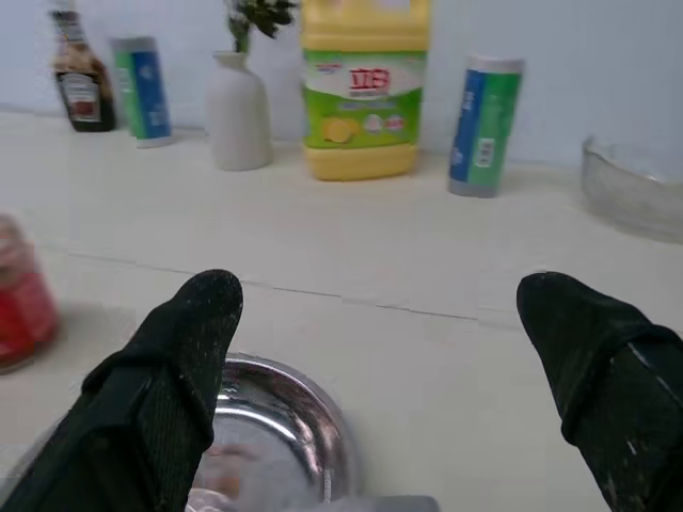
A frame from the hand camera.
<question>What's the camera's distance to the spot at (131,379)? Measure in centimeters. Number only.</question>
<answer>6</answer>
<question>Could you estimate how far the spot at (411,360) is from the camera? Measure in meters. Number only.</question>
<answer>0.26</answer>
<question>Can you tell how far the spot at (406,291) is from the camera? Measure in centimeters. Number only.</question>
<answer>33</answer>
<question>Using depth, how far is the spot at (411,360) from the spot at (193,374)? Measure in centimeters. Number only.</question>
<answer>20</answer>
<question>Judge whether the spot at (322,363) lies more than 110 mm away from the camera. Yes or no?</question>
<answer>Yes.</answer>
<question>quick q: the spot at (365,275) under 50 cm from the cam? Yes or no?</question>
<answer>Yes.</answer>
